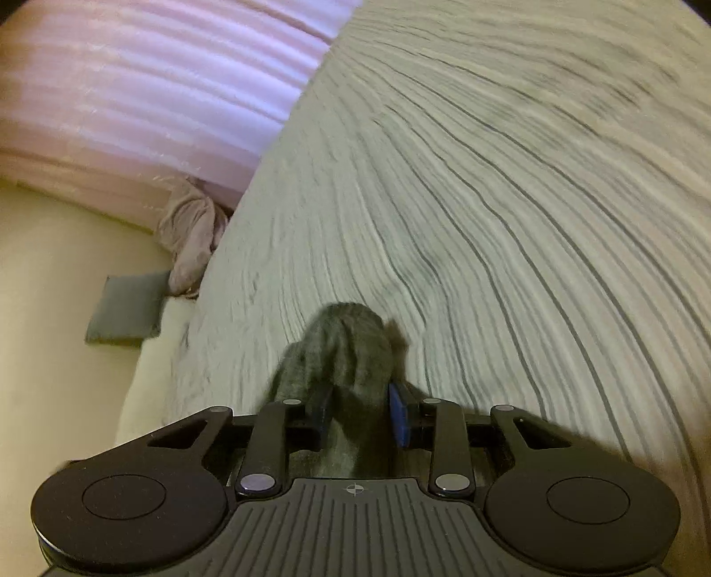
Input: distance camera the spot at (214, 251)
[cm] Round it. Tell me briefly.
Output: Approximately 143 cm.
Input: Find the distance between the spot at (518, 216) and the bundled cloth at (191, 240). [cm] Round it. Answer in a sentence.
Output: It comes to 162 cm.
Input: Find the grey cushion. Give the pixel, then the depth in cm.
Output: (127, 309), 133 cm
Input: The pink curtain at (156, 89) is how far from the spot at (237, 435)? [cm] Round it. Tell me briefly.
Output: 176 cm or so.
